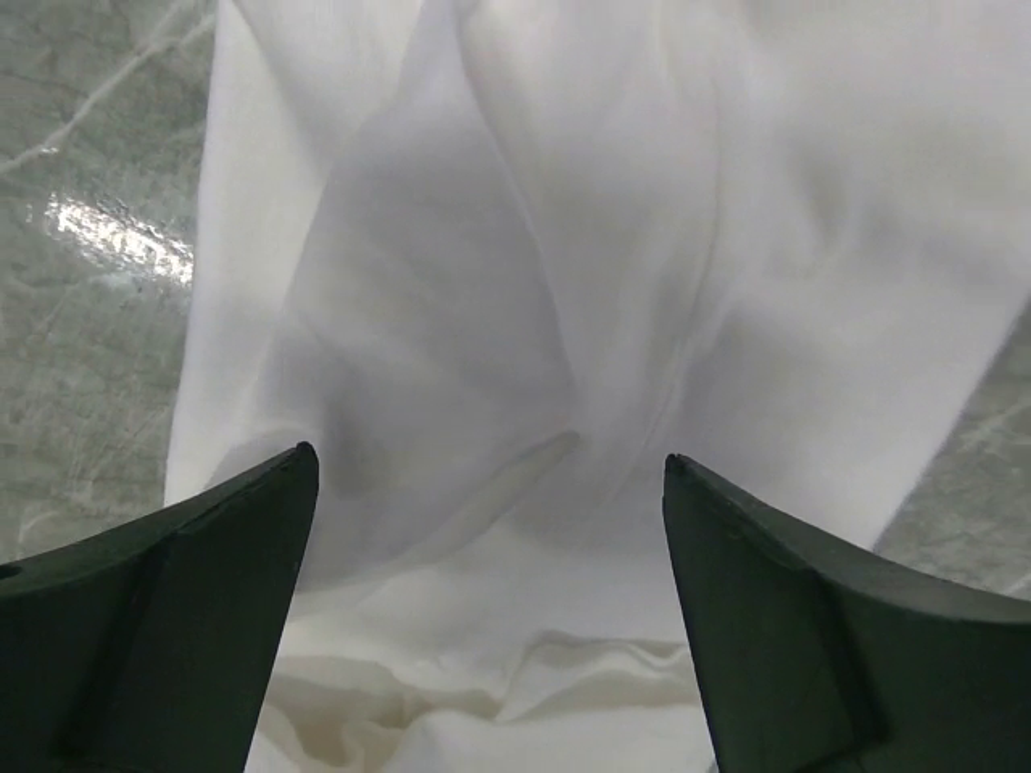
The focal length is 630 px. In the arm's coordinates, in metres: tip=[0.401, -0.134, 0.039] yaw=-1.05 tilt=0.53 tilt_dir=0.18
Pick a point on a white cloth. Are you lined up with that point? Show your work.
White cloth: pixel (532, 274)
Where the gripper would land: (473, 416)
Offset right in the image ≈ 0.015 m
Offset up in the image ≈ 0.039 m
Image right, in the arm's axes = (cos(yaw), sin(yaw)) = (cos(-1.05), sin(-1.05)) = (0.498, -0.867)
Image up, in the arm's axes = (-sin(yaw), cos(yaw)) = (0.867, 0.498)
Move = offset right × image right + offset up × image up = 0.015 × (0.498, -0.867) + 0.039 × (0.867, 0.498) = (0.041, 0.006) m
Target = tip + move = (0.401, -0.134) + (0.041, 0.006) = (0.442, -0.128) m
Length of the move = √(0.041² + 0.006²) = 0.041 m
Lined up (within 0.02 m)? 0.041 ≥ 0.02, so no
